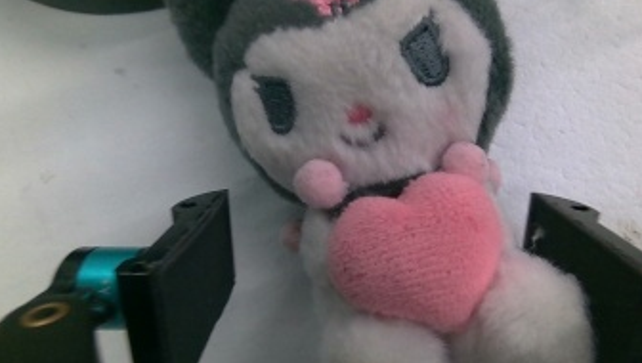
the spot at pixel 543,272 ↔ the plush toy @ 381,205 distance	2.7 cm
excess range of the spot at pixel 56,155 relative to the spot at pixel 279,42	5.5 cm
distance camera to the spot at pixel 490,264	6.5 cm
the spot at pixel 56,155 / the spot at pixel 308,239 distance	9.8 cm
depth at the plush toy @ 381,205	7.0 cm
estimated 3D distance, the spot at pixel 111,39 to the spot at pixel 579,318	15.0 cm
farthest of the spot at pixel 543,272 and the spot at pixel 111,39	the spot at pixel 111,39
the spot at pixel 308,239 observed depth	8.1 cm
